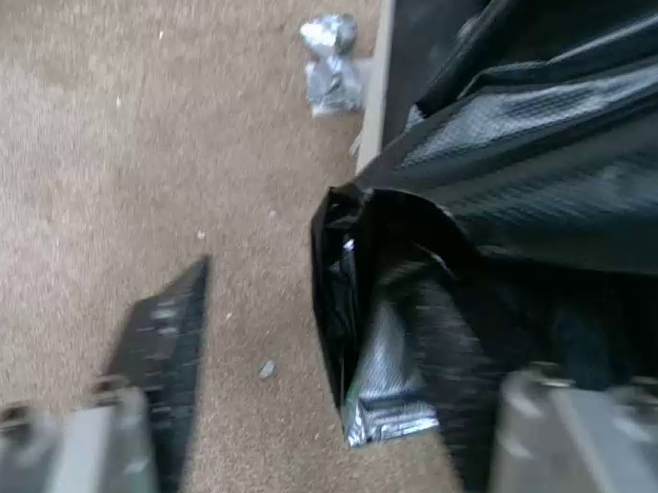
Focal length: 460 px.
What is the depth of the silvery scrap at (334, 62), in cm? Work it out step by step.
Real size ≈ 5.2 cm
Endpoints: (305, 66), (353, 61)
Size in the image = √((353 - 305)² + (66 - 61)²) = 48 px
Distance = focal length × real size / size in the image = 460 × 5.2 / 48 = 49.8 cm
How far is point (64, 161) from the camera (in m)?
0.457
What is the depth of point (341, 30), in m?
0.521
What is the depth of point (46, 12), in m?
0.520
